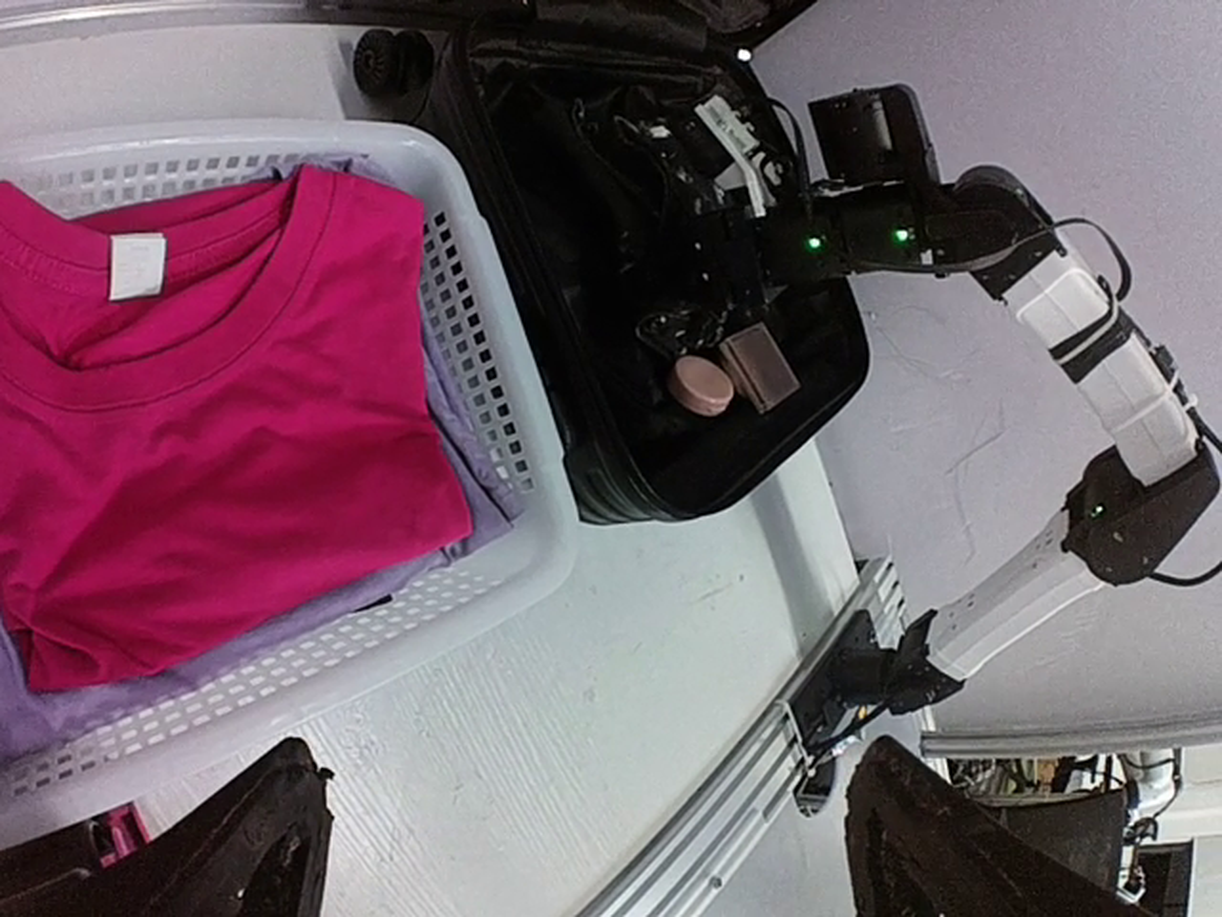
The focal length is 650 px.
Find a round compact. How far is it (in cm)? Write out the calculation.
Location: (697, 383)
Endpoints: (671, 371), (730, 401)
Size in pixels = sqrt((730 - 671)^2 + (401 - 371)^2) = 66 px
Actual size: about 5.4 cm
Depth = focal length * actual size / size in pixels = 650 * 5.4 / 66 = 53.2 cm
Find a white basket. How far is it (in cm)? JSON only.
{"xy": [100, 170], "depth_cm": 21.3}
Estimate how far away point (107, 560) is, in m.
0.210
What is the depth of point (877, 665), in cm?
60.8
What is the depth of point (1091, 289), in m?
0.303
